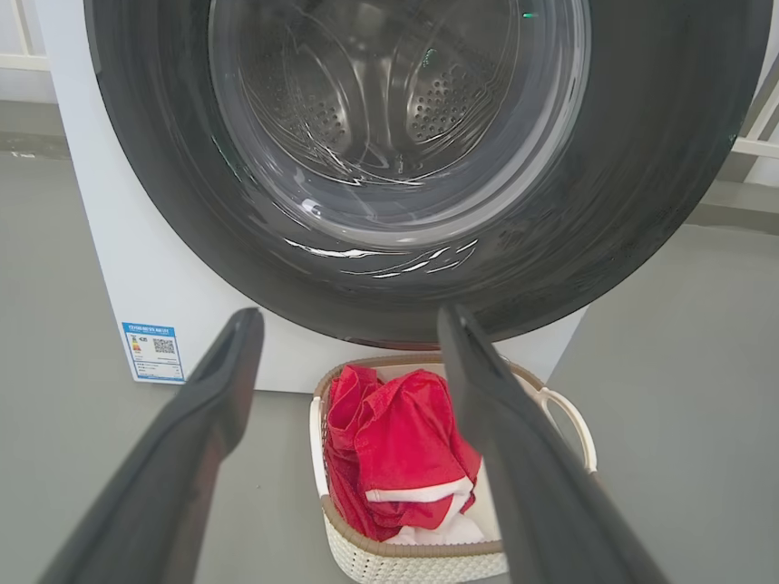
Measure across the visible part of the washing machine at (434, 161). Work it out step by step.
Real span ≈ 59.4 cm
Opposite edges: (73, 161), (722, 161)
Span in the image = 722 - 73 = 649 px
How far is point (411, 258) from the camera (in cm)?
48.5
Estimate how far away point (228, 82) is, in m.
0.440
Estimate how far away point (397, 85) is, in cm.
45.3
